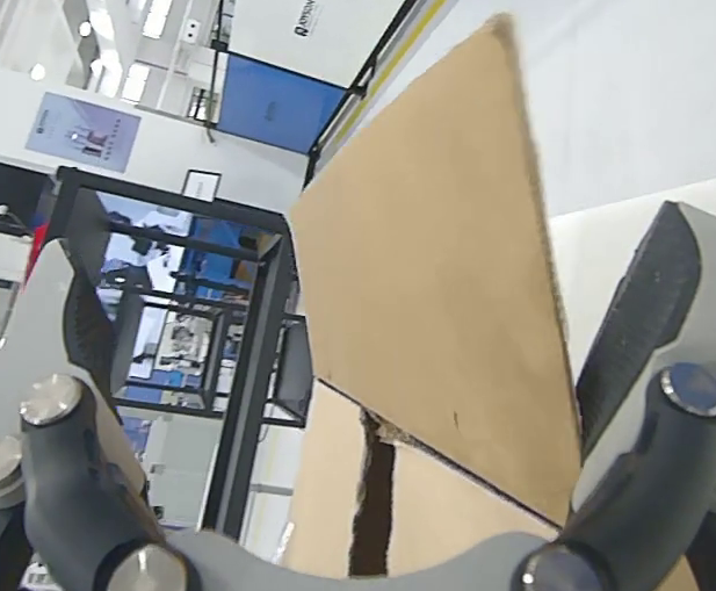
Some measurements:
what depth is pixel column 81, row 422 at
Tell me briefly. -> 0.08 m.
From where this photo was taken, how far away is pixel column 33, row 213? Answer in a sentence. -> That's 3.79 m.
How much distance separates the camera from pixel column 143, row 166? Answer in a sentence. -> The depth is 3.77 m.
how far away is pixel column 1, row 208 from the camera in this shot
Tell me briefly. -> Somewhere near 3.73 m.
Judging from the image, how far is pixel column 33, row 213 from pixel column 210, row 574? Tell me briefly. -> About 4.33 m.
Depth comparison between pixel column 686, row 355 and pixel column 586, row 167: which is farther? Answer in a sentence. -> It's pixel column 586, row 167.
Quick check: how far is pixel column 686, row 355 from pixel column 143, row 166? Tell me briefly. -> Straight line: 4.07 m.
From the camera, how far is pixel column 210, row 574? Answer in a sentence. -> That's 0.07 m.
